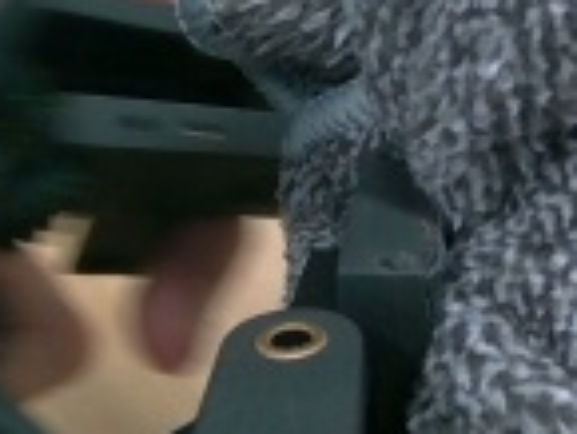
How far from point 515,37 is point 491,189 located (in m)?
0.014

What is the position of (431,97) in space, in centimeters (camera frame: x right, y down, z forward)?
(1.3, -1.1, 7.8)

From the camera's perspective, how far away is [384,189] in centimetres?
8.6

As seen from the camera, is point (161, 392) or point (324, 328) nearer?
point (324, 328)

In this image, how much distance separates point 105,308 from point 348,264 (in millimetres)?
205

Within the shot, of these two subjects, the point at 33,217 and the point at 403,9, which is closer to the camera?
the point at 403,9

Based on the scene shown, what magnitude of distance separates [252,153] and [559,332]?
77 mm

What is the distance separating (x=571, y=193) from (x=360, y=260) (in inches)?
0.80

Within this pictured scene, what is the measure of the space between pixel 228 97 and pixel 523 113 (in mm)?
85

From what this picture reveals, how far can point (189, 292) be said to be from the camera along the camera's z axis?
0.156 m

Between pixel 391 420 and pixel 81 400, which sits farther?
pixel 81 400

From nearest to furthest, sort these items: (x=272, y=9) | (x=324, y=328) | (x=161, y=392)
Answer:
(x=324, y=328) < (x=272, y=9) < (x=161, y=392)

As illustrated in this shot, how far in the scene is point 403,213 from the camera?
82 mm

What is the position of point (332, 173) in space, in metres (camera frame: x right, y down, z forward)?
(0.005, -0.005, 0.094)

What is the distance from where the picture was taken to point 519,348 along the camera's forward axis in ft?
0.236

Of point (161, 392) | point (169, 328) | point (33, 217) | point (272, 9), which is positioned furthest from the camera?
point (161, 392)

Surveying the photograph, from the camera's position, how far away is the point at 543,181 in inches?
3.05

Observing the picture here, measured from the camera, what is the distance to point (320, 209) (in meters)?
0.095

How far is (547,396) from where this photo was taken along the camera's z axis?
0.068 meters

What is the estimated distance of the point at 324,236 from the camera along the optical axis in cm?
9.3

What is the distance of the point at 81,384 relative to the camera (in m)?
0.256

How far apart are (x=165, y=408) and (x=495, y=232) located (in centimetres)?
18.1

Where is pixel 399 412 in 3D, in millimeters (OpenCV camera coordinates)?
(10, 17, 75)
